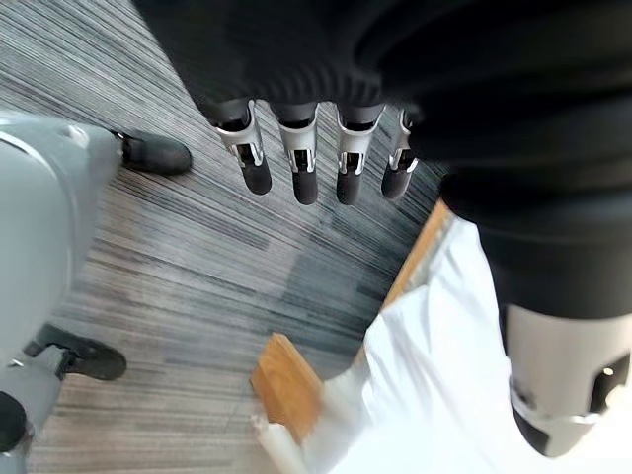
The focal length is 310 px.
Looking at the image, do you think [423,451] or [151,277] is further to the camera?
[151,277]

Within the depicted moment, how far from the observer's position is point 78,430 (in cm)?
63.6

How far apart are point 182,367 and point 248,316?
17.9 cm

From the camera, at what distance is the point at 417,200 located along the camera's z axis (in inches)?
31.79

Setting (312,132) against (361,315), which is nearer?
(312,132)

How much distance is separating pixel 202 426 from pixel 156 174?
0.627m

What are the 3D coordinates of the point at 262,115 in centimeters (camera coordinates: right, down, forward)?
(-10.9, -25.2, 55.7)

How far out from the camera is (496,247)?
0.223 ft

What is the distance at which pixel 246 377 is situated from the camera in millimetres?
781

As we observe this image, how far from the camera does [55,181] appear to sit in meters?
0.176

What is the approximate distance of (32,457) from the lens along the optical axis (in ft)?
2.016

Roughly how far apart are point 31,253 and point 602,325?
21.8 centimetres

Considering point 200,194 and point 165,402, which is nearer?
point 200,194

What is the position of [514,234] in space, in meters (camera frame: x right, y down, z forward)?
(0.038, -0.004, 0.061)

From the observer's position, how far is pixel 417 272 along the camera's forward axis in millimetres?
498

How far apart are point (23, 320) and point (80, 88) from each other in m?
0.445

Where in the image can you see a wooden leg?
(288, 384)

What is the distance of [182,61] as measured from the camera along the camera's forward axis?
70 millimetres
